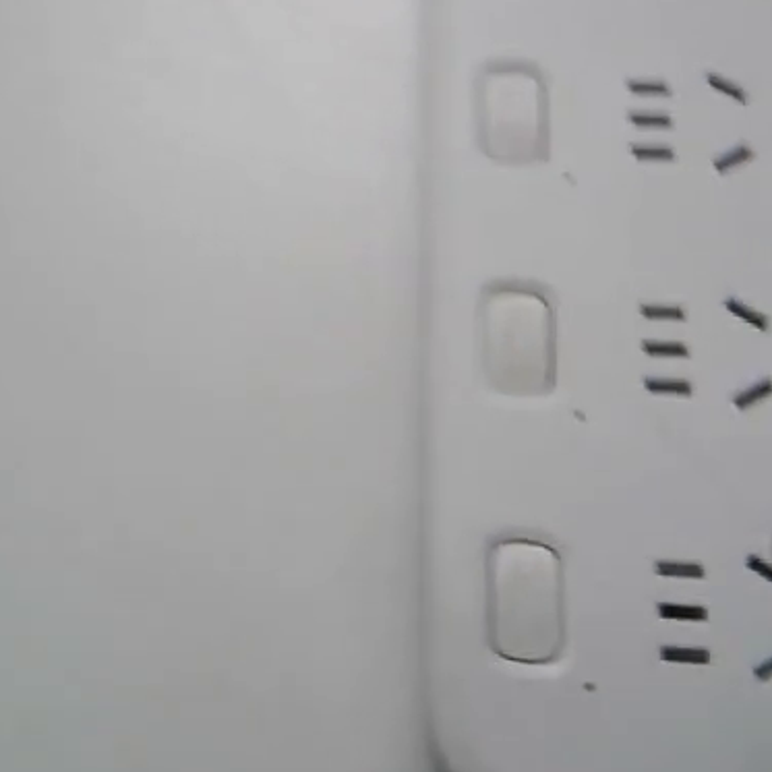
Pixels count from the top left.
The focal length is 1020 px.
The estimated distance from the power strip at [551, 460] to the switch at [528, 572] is 20mm.
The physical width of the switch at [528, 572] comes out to 12mm.
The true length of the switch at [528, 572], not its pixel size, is 19mm.
